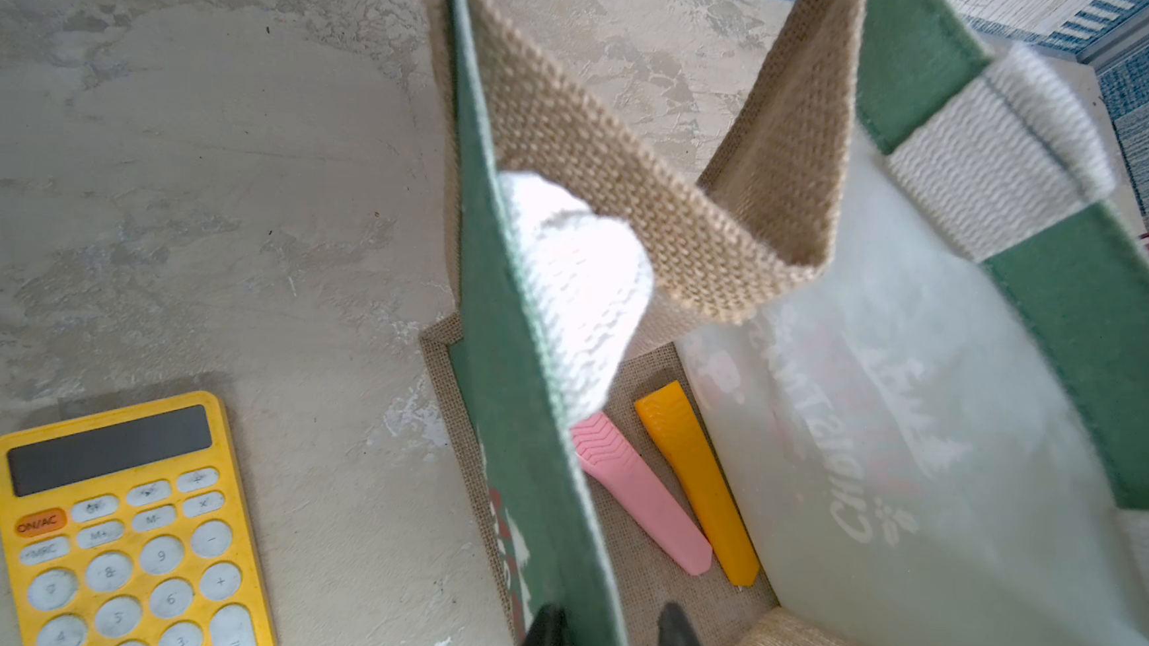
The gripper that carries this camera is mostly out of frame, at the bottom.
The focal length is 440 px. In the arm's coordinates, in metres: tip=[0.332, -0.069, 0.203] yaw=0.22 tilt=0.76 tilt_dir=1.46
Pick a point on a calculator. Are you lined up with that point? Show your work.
Calculator: at (125, 527)
Where the gripper would land if lowered straight down: (523, 535)
Offset right in the picture ≈ -0.183 m
Offset up in the picture ≈ 0.009 m
Picture right, in the arm's axes = (cos(yaw), sin(yaw)) = (cos(0.22), sin(0.22)) = (0.976, 0.218)
Picture up, in the arm's axes = (-sin(yaw), cos(yaw)) = (-0.218, 0.976)
Move = offset right · picture right + offset up · picture up = -0.183 · (0.976, 0.218) + 0.009 · (-0.218, 0.976) = (-0.181, -0.031) m
New position = tip + move = (0.332, -0.069) + (-0.181, -0.031) = (0.151, -0.100) m
Length of the move = √((-0.181)² + (-0.031)²) = 0.184 m
Lined up (within 0.02 m)? 0.184 ≥ 0.02, so no
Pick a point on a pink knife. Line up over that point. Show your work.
Pink knife: at (614, 464)
Where the gripper would land if lowered straight down: (523, 535)
Offset right in the picture ≈ 0.054 m
Offset up in the picture ≈ 0.040 m
Picture right, in the arm's axes = (cos(yaw), sin(yaw)) = (cos(0.22), sin(0.22)) = (0.976, 0.218)
Picture up, in the arm's axes = (-sin(yaw), cos(yaw)) = (-0.218, 0.976)
Move = offset right · picture right + offset up · picture up = 0.054 · (0.976, 0.218) + 0.040 · (-0.218, 0.976) = (0.044, 0.051) m
New position = tip + move = (0.332, -0.069) + (0.044, 0.051) = (0.376, -0.018) m
Length of the move = √(0.044² + 0.051²) = 0.067 m
Lined up to begin with (within 0.02 m)? 0.067 ≥ 0.02, so no
